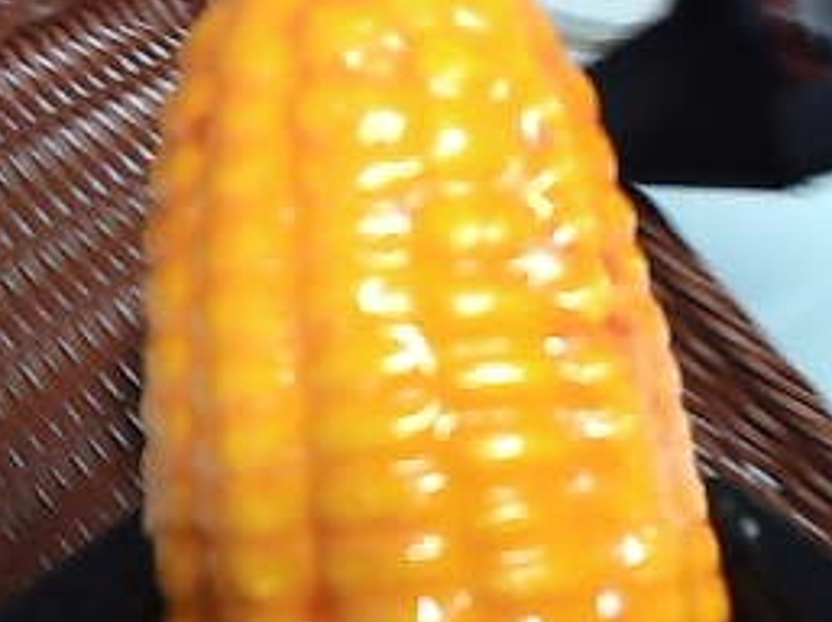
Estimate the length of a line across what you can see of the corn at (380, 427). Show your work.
Real span ≈ 3.9 cm
Edges: (150, 436), (681, 417)
Apparent span = √((681 - 150)² + (436 - 417)²) = 531 px
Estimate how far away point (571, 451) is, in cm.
9.8
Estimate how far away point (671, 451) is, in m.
0.107
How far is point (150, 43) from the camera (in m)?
0.447
